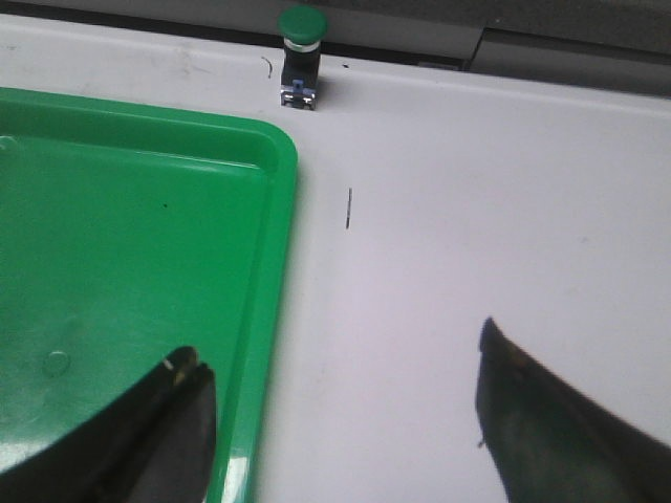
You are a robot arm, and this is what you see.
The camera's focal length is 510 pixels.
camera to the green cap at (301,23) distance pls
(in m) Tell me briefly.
Somewhere near 0.39 m.
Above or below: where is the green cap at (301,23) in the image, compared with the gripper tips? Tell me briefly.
In the image, the green cap at (301,23) is above the gripper tips.
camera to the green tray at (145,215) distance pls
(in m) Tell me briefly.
Somewhere near 0.38 m.
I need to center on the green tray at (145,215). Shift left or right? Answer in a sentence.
For the green tray at (145,215), it's left.
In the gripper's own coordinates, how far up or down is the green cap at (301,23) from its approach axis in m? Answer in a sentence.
Go 0.09 m up.
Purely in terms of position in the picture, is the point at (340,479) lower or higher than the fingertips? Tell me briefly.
In the picture, the point at (340,479) appears lower than the fingertips.
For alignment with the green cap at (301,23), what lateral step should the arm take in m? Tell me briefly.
From here, 0.03 m to the left.
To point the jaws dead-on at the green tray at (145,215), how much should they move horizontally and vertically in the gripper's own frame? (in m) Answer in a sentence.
You'd move 0.14 m to the left and 0.05 m down.
